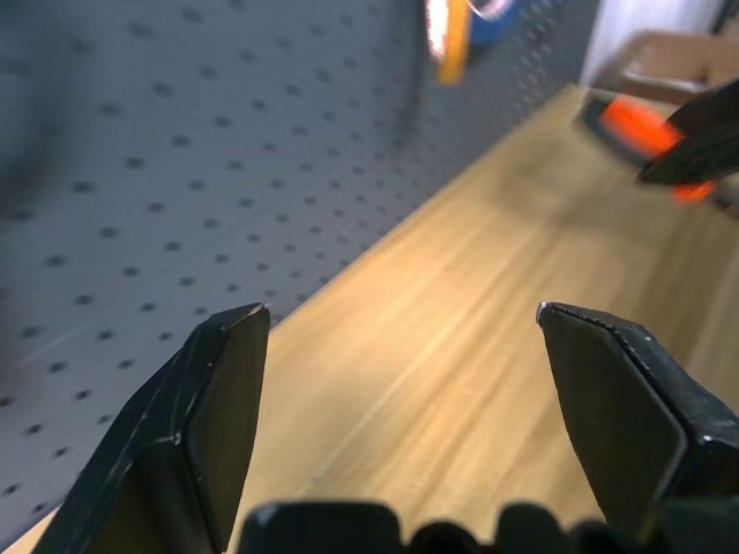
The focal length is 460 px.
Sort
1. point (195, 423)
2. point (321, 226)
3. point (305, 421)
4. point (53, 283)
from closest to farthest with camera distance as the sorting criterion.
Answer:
point (195, 423) → point (53, 283) → point (305, 421) → point (321, 226)

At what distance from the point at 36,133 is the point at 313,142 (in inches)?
5.76

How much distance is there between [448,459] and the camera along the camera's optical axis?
25.1cm

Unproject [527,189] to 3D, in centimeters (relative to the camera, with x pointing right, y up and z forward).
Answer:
(15.4, 8.8, 44.0)

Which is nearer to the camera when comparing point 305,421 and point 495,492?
point 495,492

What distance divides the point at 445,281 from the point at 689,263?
0.653 ft

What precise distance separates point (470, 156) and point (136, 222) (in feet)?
1.09

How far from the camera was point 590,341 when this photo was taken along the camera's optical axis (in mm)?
85

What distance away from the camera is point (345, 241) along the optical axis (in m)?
0.35

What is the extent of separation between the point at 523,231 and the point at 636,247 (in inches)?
3.63

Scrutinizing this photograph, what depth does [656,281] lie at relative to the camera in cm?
34.8

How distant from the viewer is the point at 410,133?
1.164 ft

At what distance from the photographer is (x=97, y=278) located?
21.1 cm

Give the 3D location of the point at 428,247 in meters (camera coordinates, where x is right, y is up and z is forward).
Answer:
(0.051, 0.027, 0.382)

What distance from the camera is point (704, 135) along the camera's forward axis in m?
0.22

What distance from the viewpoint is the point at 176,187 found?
22.2cm

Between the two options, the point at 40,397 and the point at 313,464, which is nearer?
the point at 40,397
